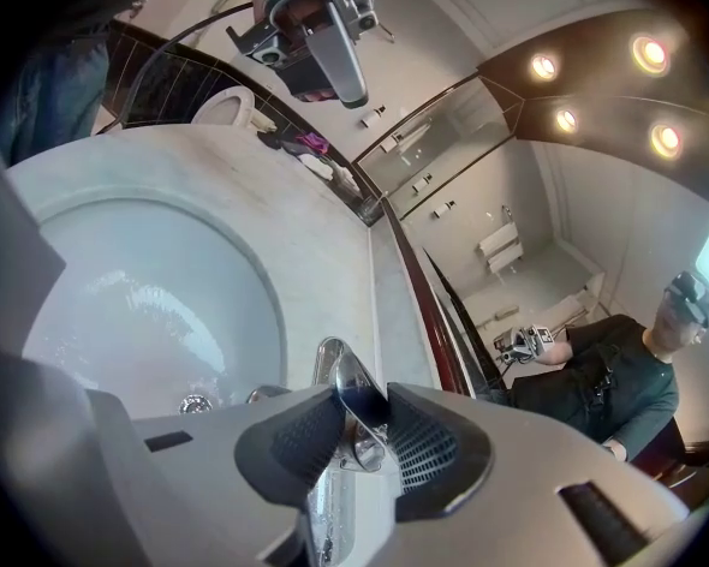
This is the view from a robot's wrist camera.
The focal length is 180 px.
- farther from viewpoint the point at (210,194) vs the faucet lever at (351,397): point at (210,194)
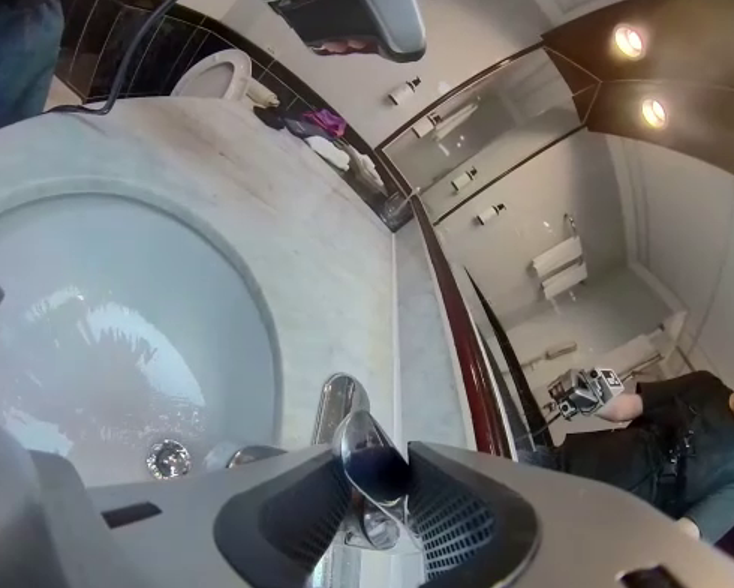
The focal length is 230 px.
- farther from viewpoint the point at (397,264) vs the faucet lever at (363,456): point at (397,264)
